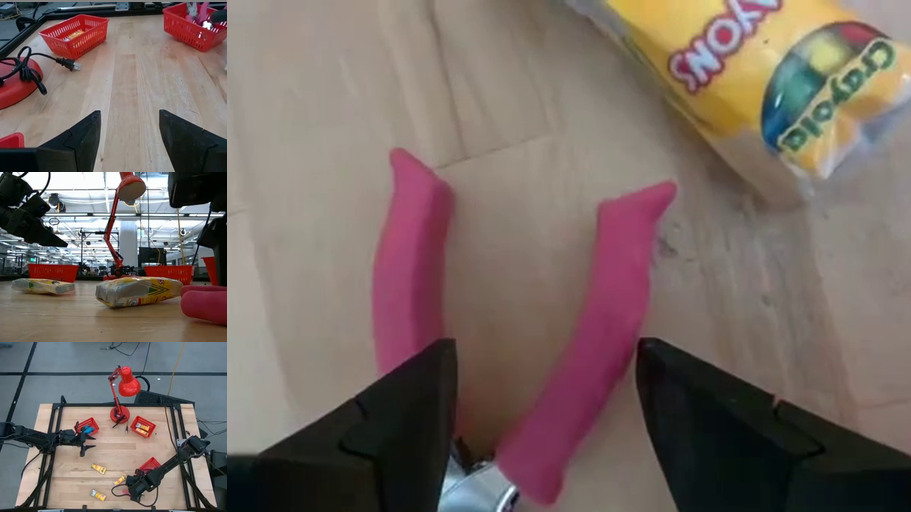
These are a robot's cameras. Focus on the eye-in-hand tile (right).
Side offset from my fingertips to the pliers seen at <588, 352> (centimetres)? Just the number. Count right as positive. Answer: 0.8
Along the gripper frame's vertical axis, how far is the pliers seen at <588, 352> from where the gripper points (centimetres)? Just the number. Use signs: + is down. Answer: -0.4
